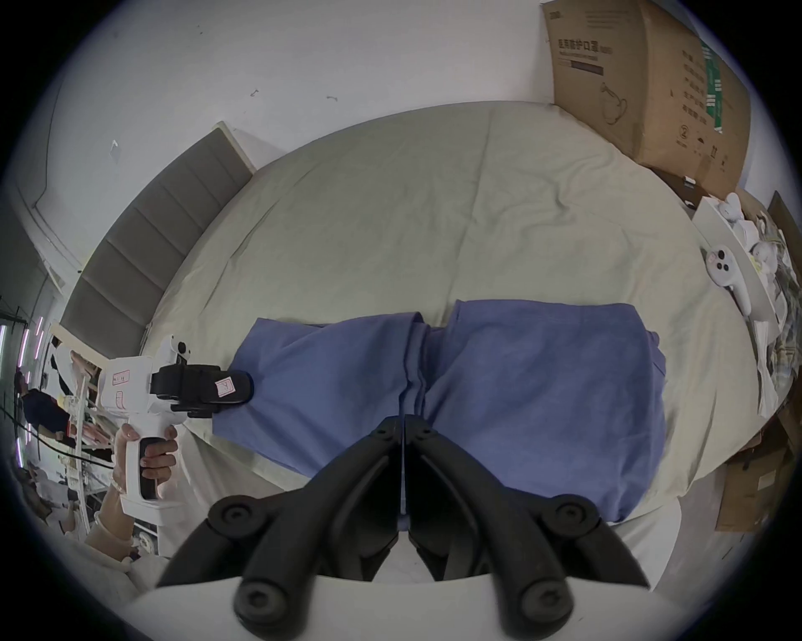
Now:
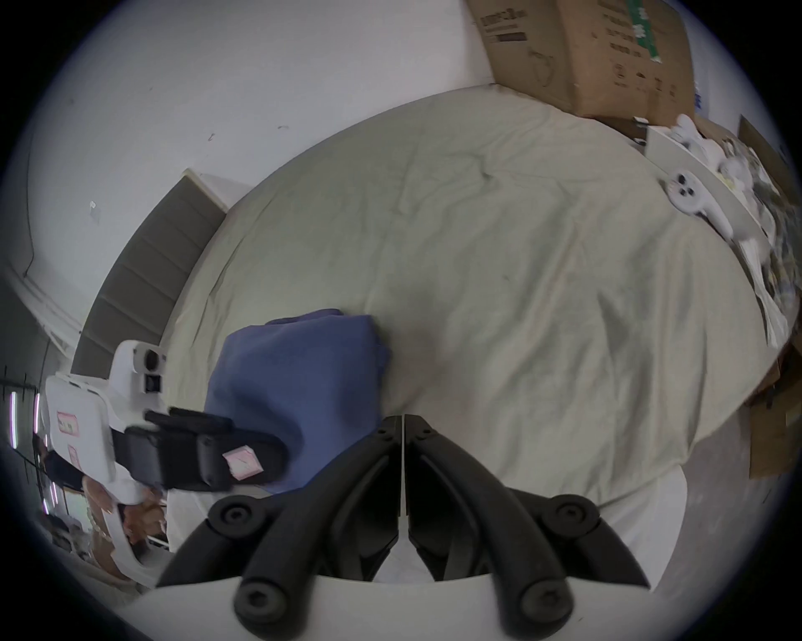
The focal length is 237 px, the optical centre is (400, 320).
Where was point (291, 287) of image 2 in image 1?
[342, 272]
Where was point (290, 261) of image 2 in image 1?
[340, 242]
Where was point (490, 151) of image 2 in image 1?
[561, 179]
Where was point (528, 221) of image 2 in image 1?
[599, 264]
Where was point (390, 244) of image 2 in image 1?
[466, 252]
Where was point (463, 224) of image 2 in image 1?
[541, 250]
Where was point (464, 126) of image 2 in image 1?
[532, 144]
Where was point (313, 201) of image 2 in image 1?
[366, 181]
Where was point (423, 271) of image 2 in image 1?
[504, 290]
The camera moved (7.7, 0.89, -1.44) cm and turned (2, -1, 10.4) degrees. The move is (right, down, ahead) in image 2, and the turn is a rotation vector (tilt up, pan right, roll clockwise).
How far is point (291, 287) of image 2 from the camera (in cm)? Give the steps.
In image 1: (342, 272)
Lens distortion: too large to triangulate
Depth by eye ~ 31.4 cm
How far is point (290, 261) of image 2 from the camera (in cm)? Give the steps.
In image 1: (340, 242)
Lens distortion: too large to triangulate
Depth by eye ~ 35.1 cm
